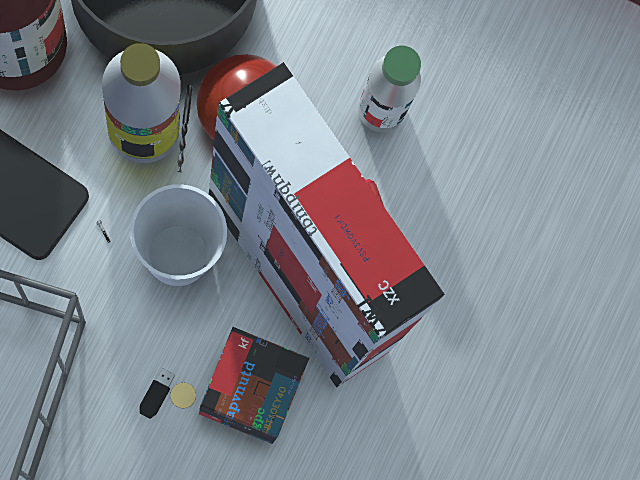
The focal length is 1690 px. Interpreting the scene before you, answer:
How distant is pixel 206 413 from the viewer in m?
1.38

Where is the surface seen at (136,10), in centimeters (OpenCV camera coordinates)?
(-16.0, -20.1, 147.6)

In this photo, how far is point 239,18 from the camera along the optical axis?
1.40m

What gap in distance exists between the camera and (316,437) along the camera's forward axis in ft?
4.66

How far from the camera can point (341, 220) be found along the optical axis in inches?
45.38

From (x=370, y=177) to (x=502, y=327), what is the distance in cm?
17.3

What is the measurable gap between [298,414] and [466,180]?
9.95 inches

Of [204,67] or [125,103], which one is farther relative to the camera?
[204,67]

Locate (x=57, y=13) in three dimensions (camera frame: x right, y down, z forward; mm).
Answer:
(-212, -183, 1361)

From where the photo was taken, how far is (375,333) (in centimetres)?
114.3

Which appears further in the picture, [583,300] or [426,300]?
[583,300]

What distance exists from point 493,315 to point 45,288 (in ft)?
1.30

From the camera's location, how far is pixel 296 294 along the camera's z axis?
1334mm

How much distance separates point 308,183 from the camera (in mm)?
1156

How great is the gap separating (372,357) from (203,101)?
0.26 meters

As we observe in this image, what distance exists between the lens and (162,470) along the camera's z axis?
1.40m

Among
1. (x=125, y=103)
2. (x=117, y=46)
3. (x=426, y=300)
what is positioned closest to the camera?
(x=426, y=300)
